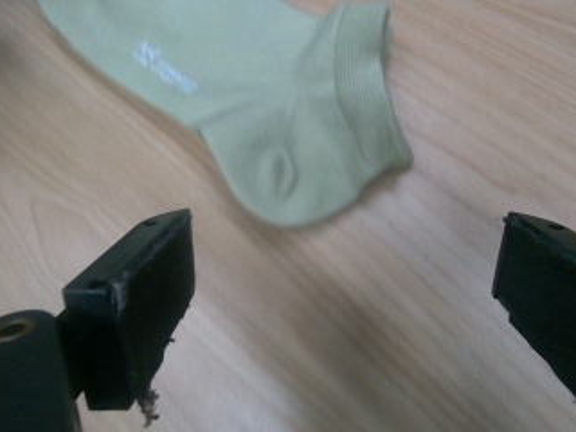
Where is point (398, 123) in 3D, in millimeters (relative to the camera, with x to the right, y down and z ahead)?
(46, -38, 160)

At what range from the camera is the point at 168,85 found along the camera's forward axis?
179mm

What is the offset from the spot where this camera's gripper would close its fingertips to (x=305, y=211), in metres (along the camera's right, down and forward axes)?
(-0.007, -0.008, 0.039)

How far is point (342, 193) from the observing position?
0.497ft

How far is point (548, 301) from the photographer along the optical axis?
76mm

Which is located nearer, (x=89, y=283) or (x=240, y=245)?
(x=89, y=283)

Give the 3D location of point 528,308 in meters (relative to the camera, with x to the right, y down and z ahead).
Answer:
(0.053, 0.020, 0.083)

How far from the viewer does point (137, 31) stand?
19.2cm

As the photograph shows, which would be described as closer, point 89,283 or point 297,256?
point 89,283

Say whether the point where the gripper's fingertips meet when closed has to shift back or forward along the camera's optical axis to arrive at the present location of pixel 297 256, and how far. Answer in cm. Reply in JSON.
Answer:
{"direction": "forward", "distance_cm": 3.6}

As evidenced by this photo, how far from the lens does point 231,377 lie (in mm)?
137

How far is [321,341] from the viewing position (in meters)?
0.137

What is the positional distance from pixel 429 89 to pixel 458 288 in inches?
3.33

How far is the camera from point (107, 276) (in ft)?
0.217

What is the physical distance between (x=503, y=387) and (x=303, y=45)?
0.158 m

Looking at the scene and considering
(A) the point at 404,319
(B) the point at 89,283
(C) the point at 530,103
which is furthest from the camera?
(C) the point at 530,103

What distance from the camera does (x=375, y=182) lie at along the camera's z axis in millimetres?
153

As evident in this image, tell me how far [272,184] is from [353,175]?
32 mm

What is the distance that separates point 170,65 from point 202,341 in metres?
0.123

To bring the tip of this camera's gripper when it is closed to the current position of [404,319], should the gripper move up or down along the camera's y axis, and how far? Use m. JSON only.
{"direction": "down", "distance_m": 0.030}

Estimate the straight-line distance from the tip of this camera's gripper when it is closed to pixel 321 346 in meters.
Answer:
0.046

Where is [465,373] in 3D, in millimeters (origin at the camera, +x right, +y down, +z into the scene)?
(60, 53, 128)

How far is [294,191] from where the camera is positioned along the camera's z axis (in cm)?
15.5

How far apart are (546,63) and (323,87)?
96mm

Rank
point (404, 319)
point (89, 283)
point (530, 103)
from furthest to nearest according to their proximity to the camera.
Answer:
point (530, 103), point (404, 319), point (89, 283)
